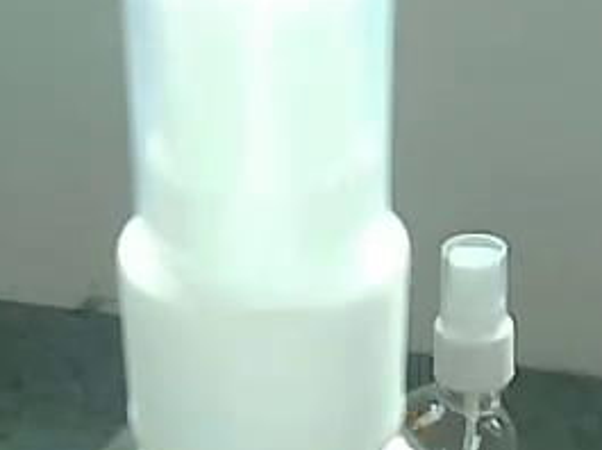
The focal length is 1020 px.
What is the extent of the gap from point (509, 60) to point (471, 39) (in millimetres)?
20

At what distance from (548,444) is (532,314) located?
75 millimetres

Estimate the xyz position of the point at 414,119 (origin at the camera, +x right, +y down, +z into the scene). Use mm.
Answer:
(51, -47, 472)

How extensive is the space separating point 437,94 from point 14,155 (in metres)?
0.191

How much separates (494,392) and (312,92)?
0.761ft

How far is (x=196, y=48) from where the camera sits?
2.75 inches

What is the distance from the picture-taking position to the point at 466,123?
0.476 metres

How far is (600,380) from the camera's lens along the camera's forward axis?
541mm

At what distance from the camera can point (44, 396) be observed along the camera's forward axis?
0.425 meters

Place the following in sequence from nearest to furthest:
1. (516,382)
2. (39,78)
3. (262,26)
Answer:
(262,26) → (39,78) → (516,382)

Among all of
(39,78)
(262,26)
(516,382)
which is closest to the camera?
(262,26)

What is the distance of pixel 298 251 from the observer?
0.248 feet

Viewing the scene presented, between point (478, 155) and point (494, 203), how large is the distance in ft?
0.087

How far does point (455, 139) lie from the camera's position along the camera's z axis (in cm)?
47.9

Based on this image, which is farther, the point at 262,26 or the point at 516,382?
the point at 516,382

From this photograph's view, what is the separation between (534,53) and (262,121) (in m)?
0.411

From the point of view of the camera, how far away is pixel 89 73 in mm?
450

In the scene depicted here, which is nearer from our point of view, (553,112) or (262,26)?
(262,26)

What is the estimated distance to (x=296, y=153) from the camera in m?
0.073

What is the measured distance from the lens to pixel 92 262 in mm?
487

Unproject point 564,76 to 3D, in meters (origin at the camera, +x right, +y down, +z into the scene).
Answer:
(0.116, -0.065, 0.470)

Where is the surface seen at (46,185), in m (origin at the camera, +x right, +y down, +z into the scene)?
(-0.116, -0.018, 0.468)
